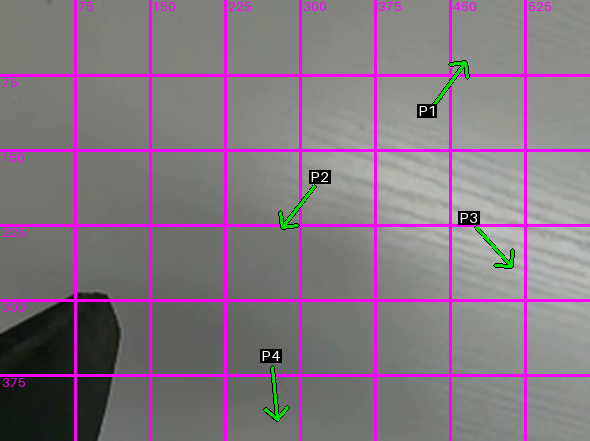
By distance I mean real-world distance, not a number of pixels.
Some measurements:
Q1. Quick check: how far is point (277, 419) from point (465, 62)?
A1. ~16.8 centimetres.

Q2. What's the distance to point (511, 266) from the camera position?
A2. ~37.2 centimetres.

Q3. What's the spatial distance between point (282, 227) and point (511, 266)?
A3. ~9.7 centimetres.

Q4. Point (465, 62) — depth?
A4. ~37.3 centimetres.

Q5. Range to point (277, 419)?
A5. ~37.8 centimetres.

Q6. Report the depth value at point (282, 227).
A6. ~37.8 centimetres.

